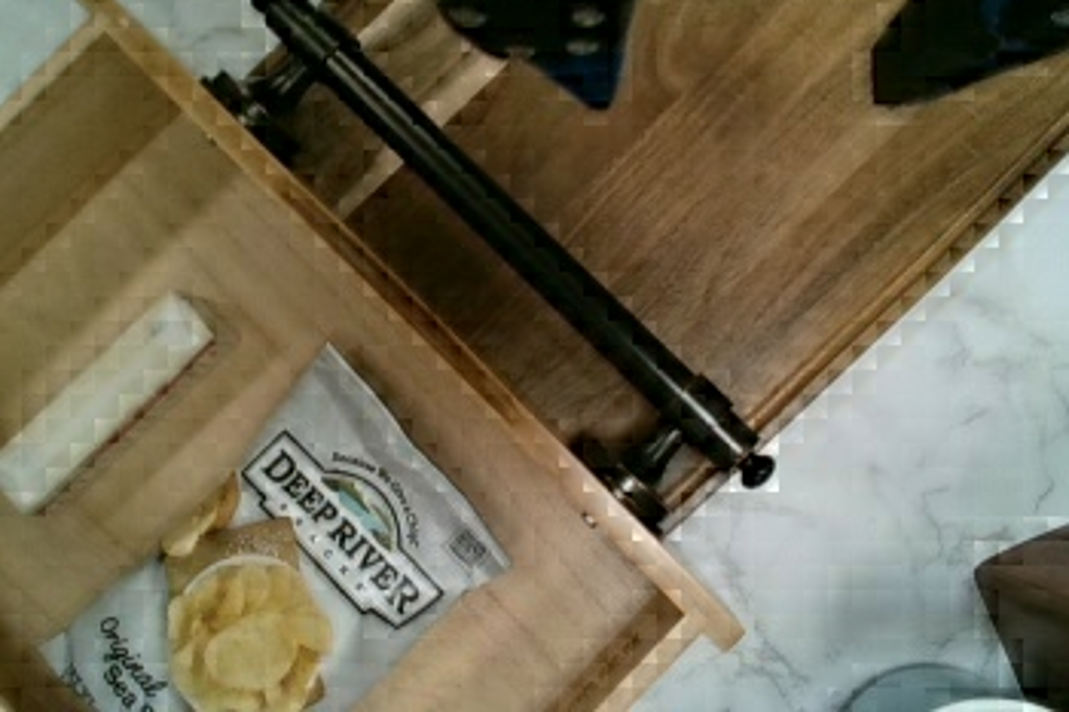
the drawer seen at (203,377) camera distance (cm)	44.8
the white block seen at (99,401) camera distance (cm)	41.5
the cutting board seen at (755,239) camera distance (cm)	45.8
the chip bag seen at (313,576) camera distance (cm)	39.8
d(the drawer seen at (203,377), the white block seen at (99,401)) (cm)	4.8
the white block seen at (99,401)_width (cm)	2.8
